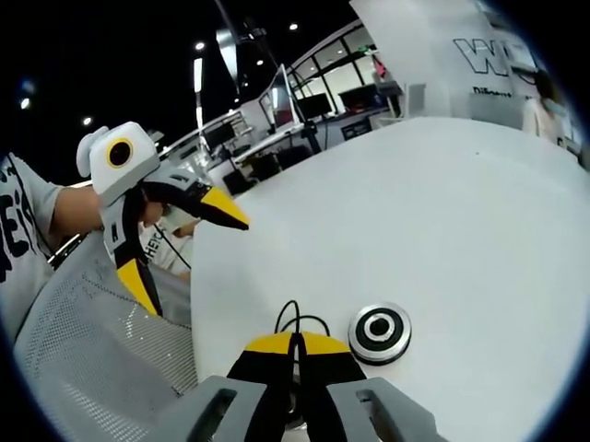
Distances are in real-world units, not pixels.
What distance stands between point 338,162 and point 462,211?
0.344 meters

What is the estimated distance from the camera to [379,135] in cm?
56.7

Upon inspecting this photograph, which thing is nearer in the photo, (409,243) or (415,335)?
(415,335)

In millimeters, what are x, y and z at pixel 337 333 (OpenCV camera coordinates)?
(31, 74, 130)

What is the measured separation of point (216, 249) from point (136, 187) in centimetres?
19.2

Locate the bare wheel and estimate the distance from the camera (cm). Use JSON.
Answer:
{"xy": [380, 332], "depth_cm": 10.0}

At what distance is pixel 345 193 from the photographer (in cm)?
30.6

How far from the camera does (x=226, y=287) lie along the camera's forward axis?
22.6cm

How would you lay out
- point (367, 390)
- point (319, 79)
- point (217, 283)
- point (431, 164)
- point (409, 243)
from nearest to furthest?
point (367, 390), point (409, 243), point (217, 283), point (431, 164), point (319, 79)

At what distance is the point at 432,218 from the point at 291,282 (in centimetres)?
17.2

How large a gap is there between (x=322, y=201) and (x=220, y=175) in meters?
3.032

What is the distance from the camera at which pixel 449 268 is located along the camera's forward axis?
0.128 m

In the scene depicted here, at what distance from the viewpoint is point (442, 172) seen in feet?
0.808

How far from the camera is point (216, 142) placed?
7.895ft

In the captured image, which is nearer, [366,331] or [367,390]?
[367,390]

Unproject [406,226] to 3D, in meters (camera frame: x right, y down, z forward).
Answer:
(0.121, -0.010, 0.192)

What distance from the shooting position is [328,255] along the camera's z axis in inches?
8.07

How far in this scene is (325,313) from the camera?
0.490ft
